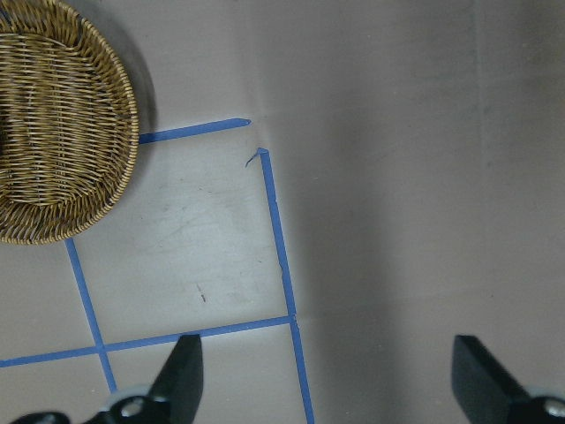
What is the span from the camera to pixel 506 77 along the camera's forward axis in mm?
425

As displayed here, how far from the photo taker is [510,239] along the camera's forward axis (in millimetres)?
473

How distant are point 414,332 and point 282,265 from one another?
0.603ft

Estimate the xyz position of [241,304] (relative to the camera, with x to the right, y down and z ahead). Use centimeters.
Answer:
(-5.8, 11.0, 49.0)

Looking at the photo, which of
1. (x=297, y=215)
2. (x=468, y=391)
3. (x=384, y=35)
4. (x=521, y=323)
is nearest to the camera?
(x=468, y=391)

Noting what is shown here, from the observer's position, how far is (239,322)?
19.54 inches

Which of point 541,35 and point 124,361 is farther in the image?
point 124,361

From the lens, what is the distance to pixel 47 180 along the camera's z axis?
1.449 feet

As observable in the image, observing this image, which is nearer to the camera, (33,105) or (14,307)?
(33,105)

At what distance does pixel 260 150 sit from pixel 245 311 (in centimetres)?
19.2

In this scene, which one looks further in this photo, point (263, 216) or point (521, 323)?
point (521, 323)

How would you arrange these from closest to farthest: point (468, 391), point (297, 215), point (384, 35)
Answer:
point (468, 391)
point (384, 35)
point (297, 215)

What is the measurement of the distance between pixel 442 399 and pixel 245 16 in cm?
51.1

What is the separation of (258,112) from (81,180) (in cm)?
20.4

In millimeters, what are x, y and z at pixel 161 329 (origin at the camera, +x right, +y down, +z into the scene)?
(-156, 142, 498)

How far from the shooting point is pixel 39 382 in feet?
1.692

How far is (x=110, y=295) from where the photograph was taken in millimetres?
485

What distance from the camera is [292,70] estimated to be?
0.421 metres

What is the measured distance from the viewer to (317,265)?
0.478m

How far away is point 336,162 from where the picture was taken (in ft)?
1.467

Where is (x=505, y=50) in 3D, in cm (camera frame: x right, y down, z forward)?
(21.9, -16.4, 41.8)

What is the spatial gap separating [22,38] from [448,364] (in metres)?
0.597

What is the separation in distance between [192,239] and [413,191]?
253mm
